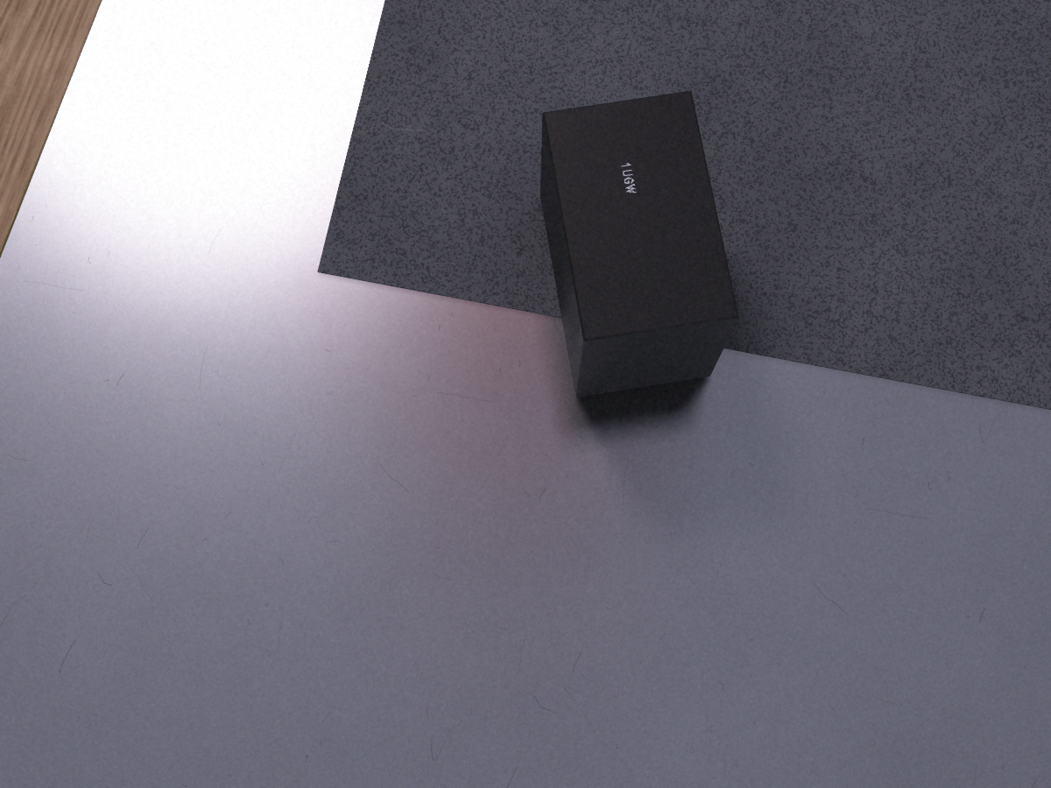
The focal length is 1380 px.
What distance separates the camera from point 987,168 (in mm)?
639

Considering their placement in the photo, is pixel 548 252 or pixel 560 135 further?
pixel 548 252

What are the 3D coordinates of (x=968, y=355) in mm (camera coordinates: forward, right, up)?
(616, 198, 17)

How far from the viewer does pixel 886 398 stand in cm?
61.2

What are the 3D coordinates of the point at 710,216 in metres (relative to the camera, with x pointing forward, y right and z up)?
(0.539, 0.072, 0.069)

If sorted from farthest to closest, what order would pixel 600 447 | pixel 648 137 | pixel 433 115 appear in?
pixel 433 115 → pixel 600 447 → pixel 648 137

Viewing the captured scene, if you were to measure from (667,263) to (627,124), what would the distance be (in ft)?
0.20

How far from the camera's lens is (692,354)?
571 mm

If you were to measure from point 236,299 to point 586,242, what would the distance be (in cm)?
17.8

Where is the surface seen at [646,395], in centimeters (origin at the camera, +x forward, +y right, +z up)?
(61.2, 5.4, -0.1)

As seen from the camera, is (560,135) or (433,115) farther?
(433,115)

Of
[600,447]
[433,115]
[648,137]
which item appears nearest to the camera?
[648,137]

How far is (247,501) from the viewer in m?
0.60

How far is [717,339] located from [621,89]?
157 mm

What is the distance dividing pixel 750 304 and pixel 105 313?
0.29 meters

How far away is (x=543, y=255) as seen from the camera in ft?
2.06

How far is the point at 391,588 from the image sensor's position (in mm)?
591

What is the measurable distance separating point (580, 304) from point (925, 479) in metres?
0.18

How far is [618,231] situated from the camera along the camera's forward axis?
21.17 inches

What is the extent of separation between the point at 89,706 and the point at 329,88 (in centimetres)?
29.8

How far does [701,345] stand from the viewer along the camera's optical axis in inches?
22.04

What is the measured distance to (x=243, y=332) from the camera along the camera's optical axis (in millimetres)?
619
